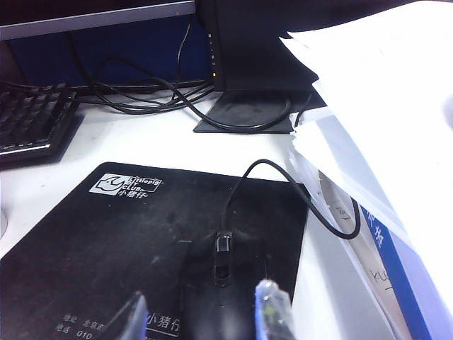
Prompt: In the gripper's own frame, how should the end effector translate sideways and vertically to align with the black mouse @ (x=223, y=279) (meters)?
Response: 0.002 m to the right, 0.093 m down.

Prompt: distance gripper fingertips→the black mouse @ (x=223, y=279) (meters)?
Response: 0.124 m.

